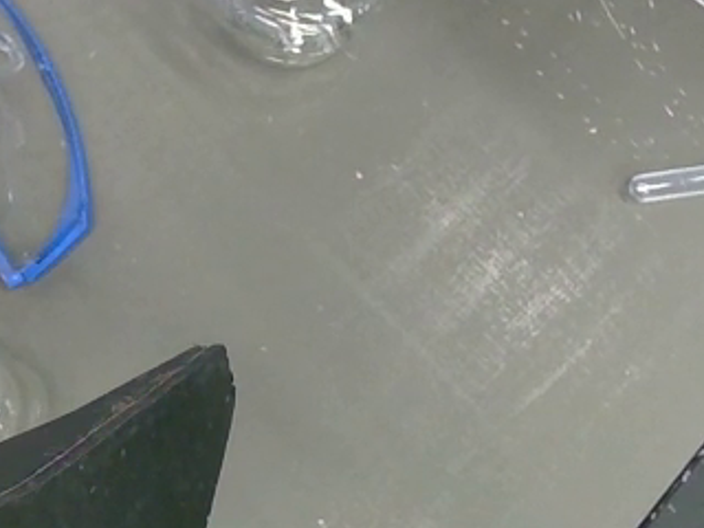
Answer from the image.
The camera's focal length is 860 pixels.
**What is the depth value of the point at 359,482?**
34.7 cm

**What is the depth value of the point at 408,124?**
37.5 cm

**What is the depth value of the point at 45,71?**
35.9 cm

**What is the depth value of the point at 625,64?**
39.5 cm

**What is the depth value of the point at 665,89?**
39.5 cm

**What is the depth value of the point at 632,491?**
36.0 cm

